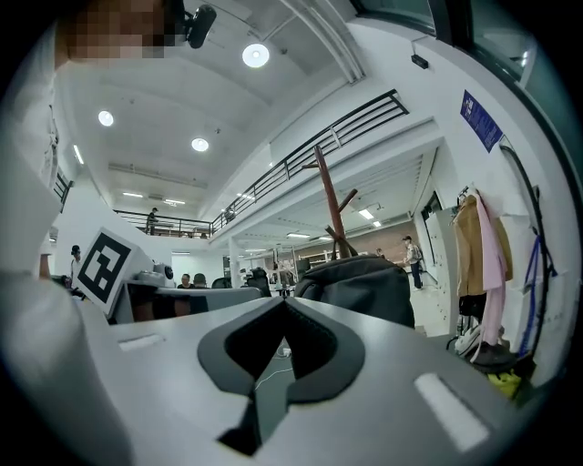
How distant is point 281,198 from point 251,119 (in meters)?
3.440

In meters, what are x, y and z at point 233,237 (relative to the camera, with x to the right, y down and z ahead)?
(-1.837, 0.250, 4.407)

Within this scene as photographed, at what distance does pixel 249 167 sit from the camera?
4.861 metres

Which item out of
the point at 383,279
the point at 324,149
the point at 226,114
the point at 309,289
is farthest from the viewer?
the point at 226,114

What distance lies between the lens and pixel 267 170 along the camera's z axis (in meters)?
5.105

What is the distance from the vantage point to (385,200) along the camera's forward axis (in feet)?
11.796

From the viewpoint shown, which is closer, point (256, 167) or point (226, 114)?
point (226, 114)

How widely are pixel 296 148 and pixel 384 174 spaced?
200.0cm

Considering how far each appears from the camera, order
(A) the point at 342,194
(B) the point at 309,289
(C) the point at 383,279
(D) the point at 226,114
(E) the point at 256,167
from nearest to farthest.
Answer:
(C) the point at 383,279 < (B) the point at 309,289 < (A) the point at 342,194 < (D) the point at 226,114 < (E) the point at 256,167

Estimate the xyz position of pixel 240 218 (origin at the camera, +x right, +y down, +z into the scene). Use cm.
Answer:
(-143.2, -31.6, 391.5)

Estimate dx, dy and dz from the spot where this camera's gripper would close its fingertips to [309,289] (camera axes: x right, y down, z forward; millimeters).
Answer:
(59, 100, 225)

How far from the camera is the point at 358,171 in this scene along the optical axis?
180.4cm

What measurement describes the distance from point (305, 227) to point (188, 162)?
18.843 feet

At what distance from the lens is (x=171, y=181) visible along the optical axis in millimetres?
5537

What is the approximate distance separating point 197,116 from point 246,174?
109.71 inches

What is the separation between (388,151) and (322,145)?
54.15 inches

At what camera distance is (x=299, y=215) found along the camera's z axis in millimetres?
4057

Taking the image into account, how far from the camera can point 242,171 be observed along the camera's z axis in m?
5.014

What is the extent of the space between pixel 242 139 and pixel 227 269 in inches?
244.30

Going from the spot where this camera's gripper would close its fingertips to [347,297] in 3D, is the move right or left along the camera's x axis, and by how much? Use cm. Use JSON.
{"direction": "right", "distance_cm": 14.2}

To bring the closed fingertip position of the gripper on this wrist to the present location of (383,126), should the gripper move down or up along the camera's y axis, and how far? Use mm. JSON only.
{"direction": "up", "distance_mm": 1627}

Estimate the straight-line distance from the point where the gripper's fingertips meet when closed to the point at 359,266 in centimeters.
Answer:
28.0

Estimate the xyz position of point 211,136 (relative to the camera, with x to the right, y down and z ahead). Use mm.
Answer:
(-2835, -3422, 4128)

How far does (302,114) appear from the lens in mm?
3063

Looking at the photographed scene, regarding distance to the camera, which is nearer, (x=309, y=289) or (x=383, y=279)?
(x=383, y=279)

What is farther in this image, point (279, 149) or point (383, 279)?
point (279, 149)

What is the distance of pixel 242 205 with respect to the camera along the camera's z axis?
416.1cm
